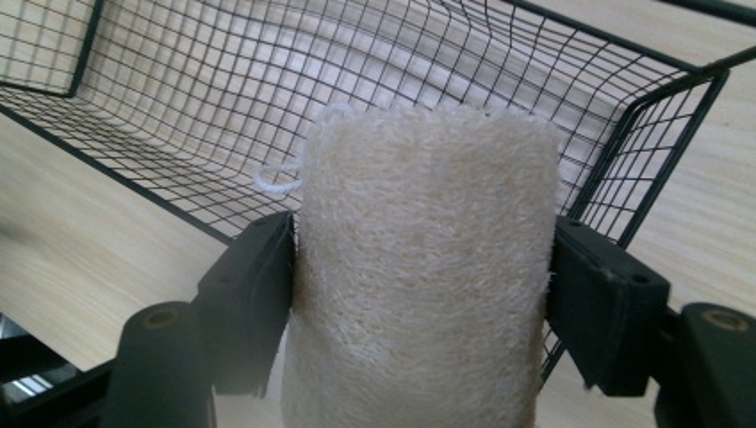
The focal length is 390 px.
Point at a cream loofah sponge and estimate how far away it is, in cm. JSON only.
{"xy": [425, 268], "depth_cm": 7.0}
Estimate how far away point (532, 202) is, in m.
0.073
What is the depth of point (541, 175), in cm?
7.3
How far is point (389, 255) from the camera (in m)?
0.071
